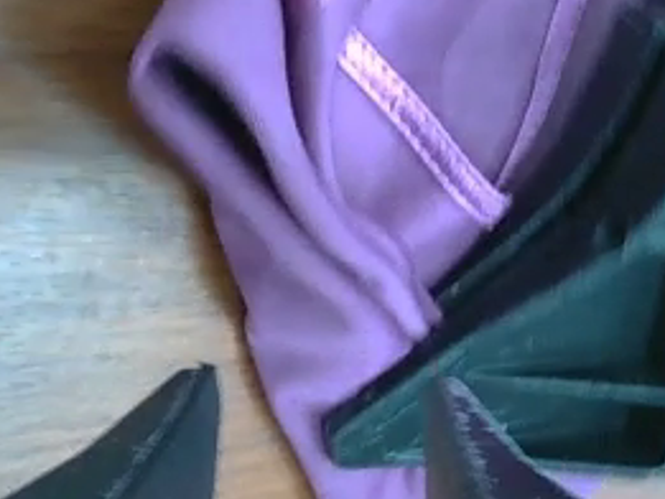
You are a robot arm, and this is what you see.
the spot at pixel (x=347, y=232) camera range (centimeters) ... 20
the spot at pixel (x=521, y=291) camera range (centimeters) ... 22
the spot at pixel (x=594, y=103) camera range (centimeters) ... 22
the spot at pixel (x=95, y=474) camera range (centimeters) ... 10
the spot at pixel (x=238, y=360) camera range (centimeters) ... 22
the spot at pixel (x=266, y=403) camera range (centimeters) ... 23
